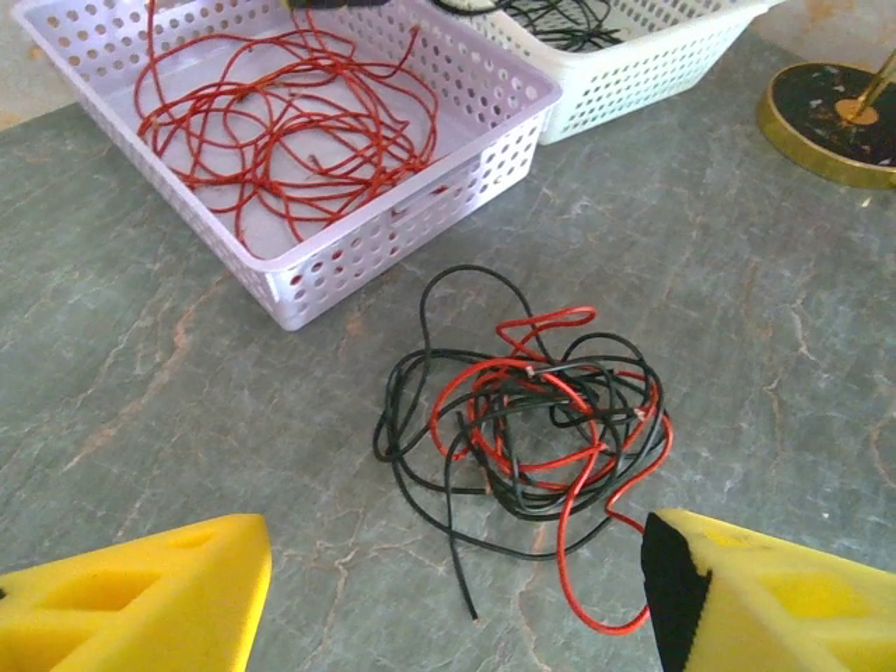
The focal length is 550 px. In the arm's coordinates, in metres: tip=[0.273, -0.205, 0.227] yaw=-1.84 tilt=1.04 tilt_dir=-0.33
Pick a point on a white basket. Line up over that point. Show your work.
White basket: at (676, 38)
Spot straight below the gripper: (417, 645)
Offset right in the image ≈ 0.172 m
Offset up in the image ≈ 0.364 m
Image right, in the arm's axes = (cos(yaw), sin(yaw)) = (cos(-1.84), sin(-1.84)) = (-0.266, -0.964)
Image up, in the arm's axes = (-sin(yaw), cos(yaw)) = (0.964, -0.266)
Move = offset right * image right + offset up * image up = 0.172 * (-0.266, -0.964) + 0.364 * (0.964, -0.266) = (0.305, -0.263) m
Goal = tip + move = (0.273, -0.205) + (0.305, -0.263) = (0.578, -0.468) m
Length of the move = sqrt(0.305^2 + (-0.263)^2) = 0.403 m
Lined up before moving (within 0.02 m)? 0.403 >= 0.02, so no
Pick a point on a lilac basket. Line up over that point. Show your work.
Lilac basket: at (496, 101)
Spot straight below the gripper: (417, 645)
Offset right in the image ≈ 0.054 m
Offset up in the image ≈ 0.370 m
Image right, in the arm's axes = (cos(yaw), sin(yaw)) = (cos(-1.84), sin(-1.84)) = (-0.266, -0.964)
Image up, in the arm's axes = (-sin(yaw), cos(yaw)) = (0.964, -0.266)
Move = offset right * image right + offset up * image up = 0.054 * (-0.266, -0.964) + 0.370 * (0.964, -0.266) = (0.342, -0.150) m
Goal = tip + move = (0.273, -0.205) + (0.342, -0.150) = (0.615, -0.355) m
Length of the move = sqrt(0.342^2 + (-0.150)^2) = 0.373 m
Lined up before moving (within 0.02 m)? 0.373 >= 0.02, so no
